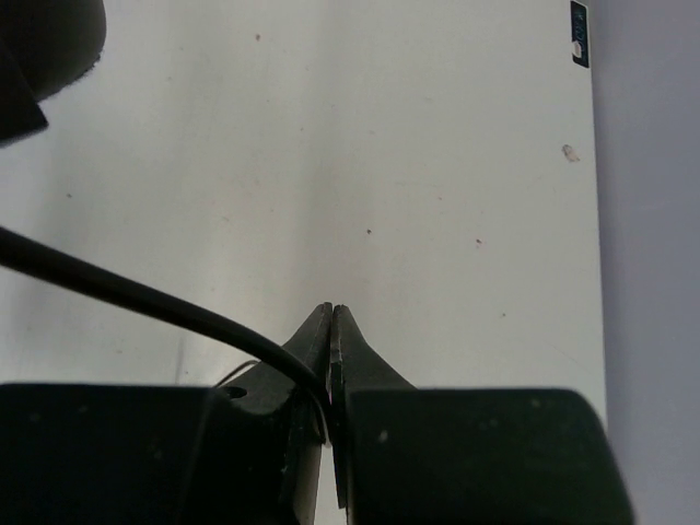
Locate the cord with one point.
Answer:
(131, 290)

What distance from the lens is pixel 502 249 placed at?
0.52 m

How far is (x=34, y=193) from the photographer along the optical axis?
1.130 feet

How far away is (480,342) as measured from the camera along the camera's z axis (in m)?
0.49

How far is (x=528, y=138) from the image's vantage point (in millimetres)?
570

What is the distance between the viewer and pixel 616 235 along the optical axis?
1.901 ft

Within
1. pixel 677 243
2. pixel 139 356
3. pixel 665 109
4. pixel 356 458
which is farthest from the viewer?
pixel 665 109

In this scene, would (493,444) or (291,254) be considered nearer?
(493,444)

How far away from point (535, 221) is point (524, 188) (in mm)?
45

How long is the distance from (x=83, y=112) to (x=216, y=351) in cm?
23.8

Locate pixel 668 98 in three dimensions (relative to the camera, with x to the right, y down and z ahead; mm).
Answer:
(407, -217, 542)

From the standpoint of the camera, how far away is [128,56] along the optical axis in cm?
39.0

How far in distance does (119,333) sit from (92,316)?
0.081ft

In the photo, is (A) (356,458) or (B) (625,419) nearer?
(A) (356,458)

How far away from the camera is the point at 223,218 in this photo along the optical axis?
0.40m

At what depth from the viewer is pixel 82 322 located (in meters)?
0.34

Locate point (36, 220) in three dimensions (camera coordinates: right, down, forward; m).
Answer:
(-0.253, -0.039, 0.342)

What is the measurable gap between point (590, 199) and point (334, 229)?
1.280ft
